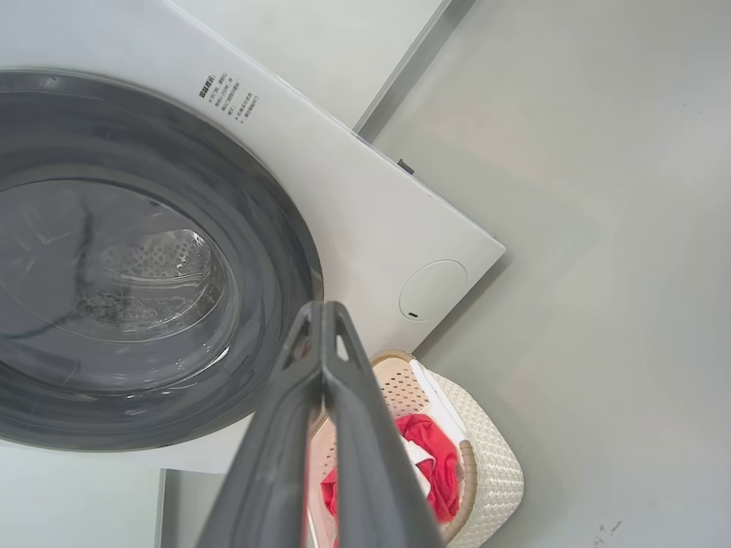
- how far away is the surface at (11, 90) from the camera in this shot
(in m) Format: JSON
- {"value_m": 0.272}
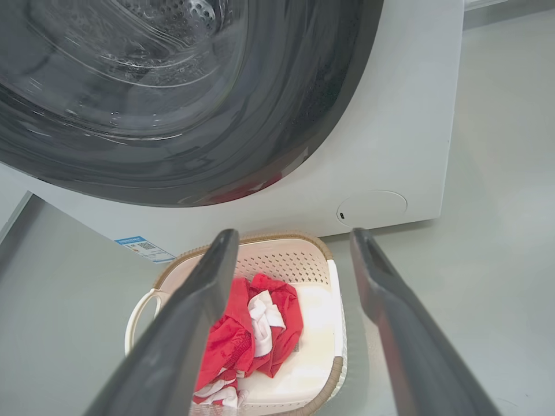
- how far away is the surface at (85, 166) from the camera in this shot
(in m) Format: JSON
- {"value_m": 0.377}
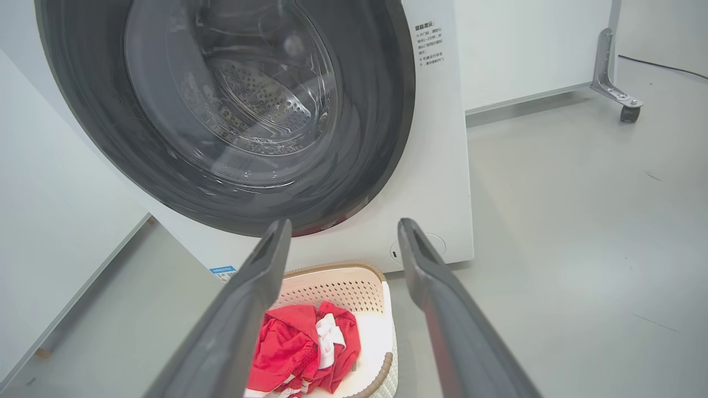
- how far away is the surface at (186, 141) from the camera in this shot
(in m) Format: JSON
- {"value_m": 0.447}
